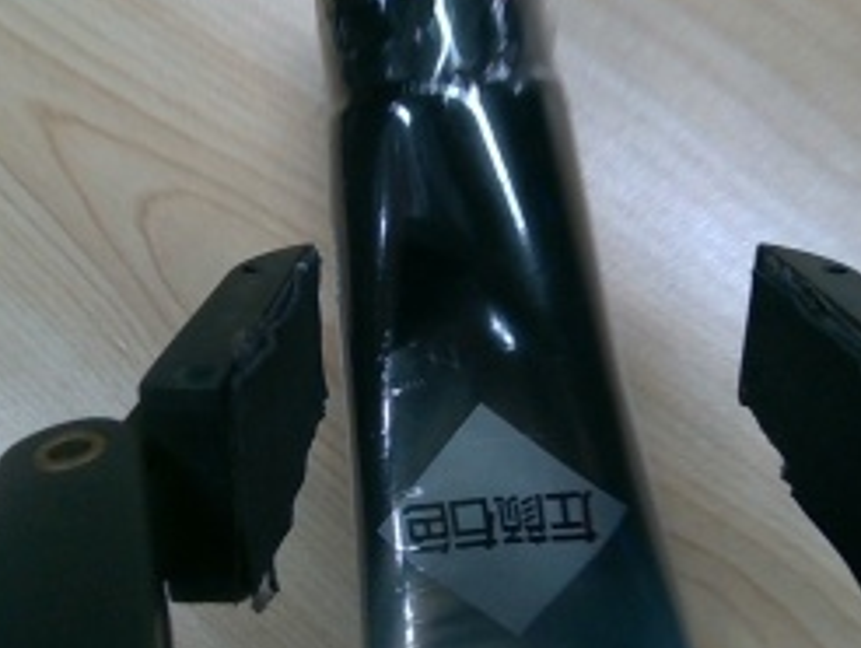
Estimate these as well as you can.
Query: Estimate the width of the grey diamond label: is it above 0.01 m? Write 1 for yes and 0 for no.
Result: 1
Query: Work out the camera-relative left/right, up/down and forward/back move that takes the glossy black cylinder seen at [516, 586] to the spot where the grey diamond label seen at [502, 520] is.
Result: left 0.002 m; up 0.009 m; forward 0.001 m
